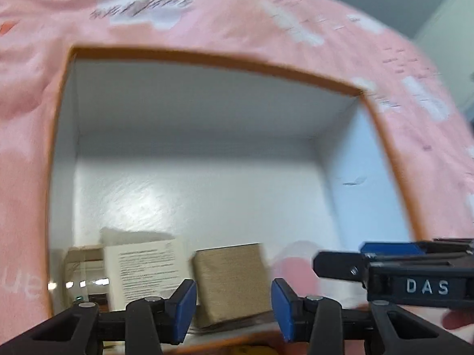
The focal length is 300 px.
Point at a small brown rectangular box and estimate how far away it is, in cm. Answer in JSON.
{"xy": [231, 277], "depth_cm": 23.4}
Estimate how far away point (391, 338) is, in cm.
6.9
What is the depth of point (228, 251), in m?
0.244
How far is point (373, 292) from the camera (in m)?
0.154
